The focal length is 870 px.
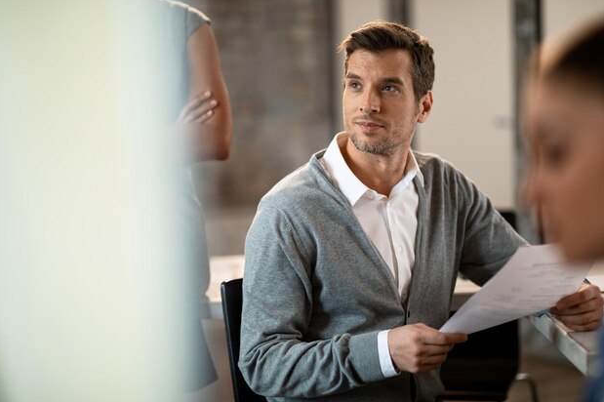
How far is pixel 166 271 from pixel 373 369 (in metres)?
0.67

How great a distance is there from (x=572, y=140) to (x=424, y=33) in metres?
4.60

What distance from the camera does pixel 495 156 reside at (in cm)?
513

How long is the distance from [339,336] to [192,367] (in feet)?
2.48

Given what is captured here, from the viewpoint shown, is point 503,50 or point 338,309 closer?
point 338,309

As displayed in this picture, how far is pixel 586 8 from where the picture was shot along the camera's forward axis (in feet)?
13.9

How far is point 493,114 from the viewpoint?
5.12 m

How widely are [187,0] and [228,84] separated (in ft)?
2.07

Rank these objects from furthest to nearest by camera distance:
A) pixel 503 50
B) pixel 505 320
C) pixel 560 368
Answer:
pixel 503 50 → pixel 560 368 → pixel 505 320

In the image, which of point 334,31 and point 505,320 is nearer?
point 505,320

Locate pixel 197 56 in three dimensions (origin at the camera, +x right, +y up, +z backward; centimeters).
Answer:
(-23, 32, -190)

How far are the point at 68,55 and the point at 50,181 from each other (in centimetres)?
23

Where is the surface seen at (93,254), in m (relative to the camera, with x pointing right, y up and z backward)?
(-0.38, -0.10, -1.58)

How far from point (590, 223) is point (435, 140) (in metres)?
4.66

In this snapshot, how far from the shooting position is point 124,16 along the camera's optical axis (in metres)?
1.68

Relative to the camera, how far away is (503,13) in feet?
16.6

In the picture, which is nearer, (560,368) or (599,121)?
(599,121)

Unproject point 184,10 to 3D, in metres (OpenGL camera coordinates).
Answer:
(-0.25, 0.41, -1.89)

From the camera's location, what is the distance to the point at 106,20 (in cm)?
157

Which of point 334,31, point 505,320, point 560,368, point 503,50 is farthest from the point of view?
point 334,31

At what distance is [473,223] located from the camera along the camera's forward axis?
1708 mm

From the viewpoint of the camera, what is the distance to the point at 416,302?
1535 mm

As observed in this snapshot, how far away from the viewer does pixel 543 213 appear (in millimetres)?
754
